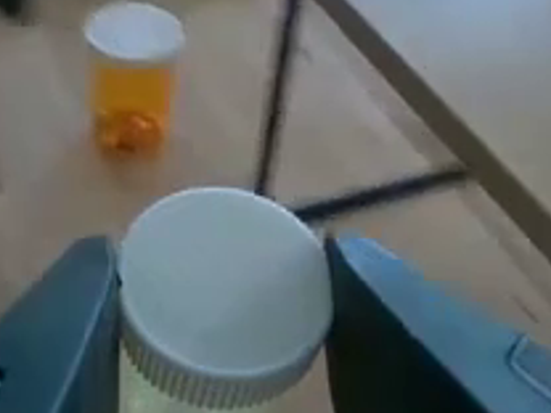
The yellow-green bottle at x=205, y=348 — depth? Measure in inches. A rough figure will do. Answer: 4 inches
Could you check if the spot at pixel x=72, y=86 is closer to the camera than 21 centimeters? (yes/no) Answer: no
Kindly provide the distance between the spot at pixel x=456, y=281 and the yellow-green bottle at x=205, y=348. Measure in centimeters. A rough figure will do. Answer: 33 centimeters
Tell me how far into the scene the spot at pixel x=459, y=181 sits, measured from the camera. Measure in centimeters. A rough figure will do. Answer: 46 centimeters
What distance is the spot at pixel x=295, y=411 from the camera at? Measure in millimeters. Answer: 351 millimeters
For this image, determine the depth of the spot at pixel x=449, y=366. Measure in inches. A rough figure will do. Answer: 3 inches
